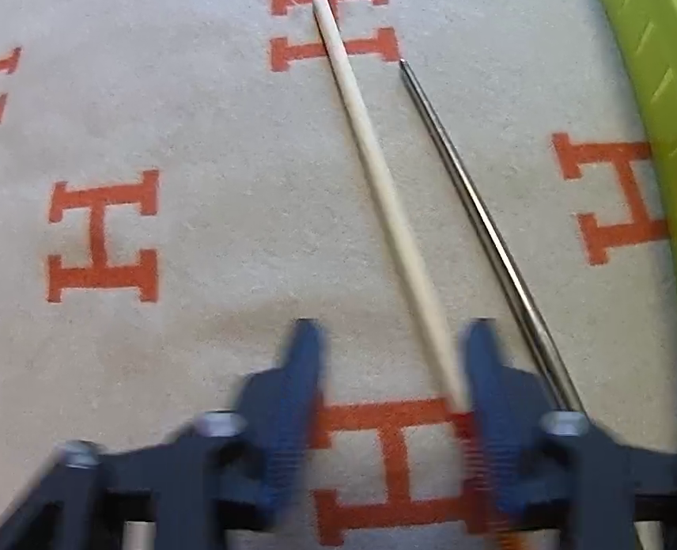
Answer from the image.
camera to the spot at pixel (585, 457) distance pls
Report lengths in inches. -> I'd say 2.6 in.
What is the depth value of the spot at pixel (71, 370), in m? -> The camera is 0.138 m from the spot at pixel (71, 370).
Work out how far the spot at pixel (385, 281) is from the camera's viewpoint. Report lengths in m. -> I'd say 0.134 m.
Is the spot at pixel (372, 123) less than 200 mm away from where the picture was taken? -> Yes
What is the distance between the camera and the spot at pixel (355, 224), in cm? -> About 13.9 cm.
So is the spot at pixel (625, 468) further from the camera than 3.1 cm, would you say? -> Yes
